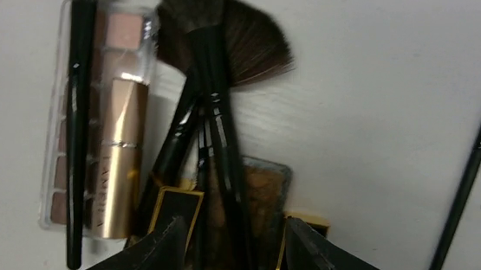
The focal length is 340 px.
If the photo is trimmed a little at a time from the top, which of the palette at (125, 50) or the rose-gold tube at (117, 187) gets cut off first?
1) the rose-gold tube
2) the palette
2) the palette
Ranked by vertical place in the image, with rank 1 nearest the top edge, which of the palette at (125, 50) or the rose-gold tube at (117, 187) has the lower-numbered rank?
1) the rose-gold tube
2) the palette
2) the palette
